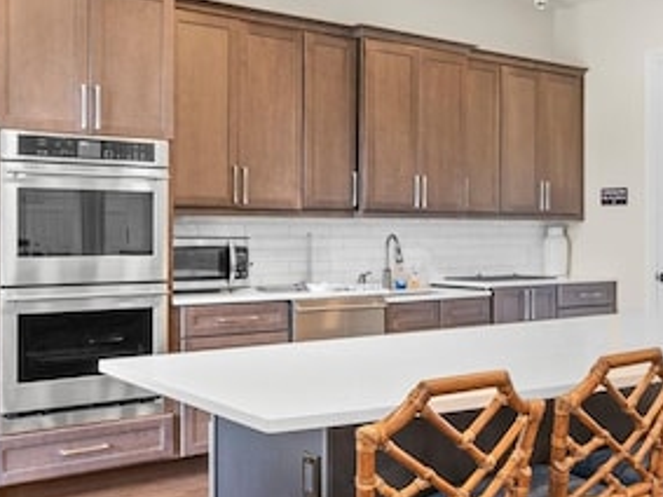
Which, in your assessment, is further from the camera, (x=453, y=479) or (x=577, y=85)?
(x=577, y=85)

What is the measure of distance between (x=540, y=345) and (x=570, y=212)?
3991 mm

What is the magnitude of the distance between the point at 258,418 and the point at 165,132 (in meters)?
2.92

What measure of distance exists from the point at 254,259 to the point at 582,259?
2574 mm

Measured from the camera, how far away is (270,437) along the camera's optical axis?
7.82 feet

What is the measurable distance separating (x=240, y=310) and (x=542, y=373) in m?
2.70

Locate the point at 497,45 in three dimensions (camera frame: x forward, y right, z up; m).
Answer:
(6.53, 1.22, 1.49)

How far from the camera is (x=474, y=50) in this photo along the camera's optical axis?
5.99m

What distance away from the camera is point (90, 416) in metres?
4.38

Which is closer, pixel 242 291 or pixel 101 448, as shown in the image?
pixel 101 448

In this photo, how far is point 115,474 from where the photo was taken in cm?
482

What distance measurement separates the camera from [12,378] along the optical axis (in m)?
4.19

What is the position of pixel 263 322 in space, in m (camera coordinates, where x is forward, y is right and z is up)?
(4.85, -0.34, -0.38)

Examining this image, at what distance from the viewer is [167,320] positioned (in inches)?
179

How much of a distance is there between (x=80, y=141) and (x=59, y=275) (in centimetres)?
60

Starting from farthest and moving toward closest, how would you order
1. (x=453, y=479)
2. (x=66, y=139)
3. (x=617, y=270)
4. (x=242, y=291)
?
1. (x=617, y=270)
2. (x=242, y=291)
3. (x=66, y=139)
4. (x=453, y=479)

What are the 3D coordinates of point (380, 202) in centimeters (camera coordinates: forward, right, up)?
(555, 31, 28)

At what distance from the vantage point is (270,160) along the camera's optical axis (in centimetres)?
517

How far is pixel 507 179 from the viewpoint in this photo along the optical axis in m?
6.19

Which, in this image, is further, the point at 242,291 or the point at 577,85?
the point at 577,85

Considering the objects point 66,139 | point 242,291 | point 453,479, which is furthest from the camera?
point 242,291

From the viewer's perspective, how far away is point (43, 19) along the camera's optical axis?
419cm

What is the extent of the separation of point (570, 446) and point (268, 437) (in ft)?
2.71
